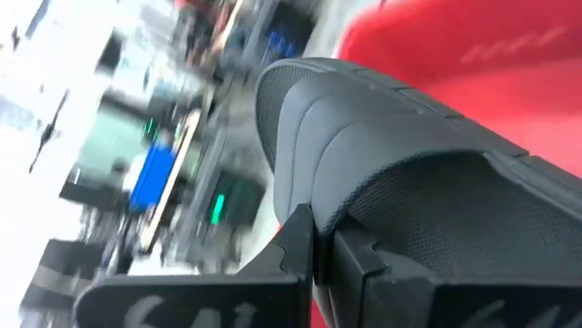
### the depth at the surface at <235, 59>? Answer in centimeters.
approx. 278.1 centimeters

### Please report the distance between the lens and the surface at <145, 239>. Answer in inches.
approx. 98.9 inches

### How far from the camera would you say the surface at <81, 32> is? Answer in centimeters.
approx. 288.4 centimeters

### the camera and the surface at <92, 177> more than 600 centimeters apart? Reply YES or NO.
NO

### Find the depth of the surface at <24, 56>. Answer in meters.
approx. 2.766 meters

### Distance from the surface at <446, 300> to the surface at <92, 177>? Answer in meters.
approx. 3.510 meters

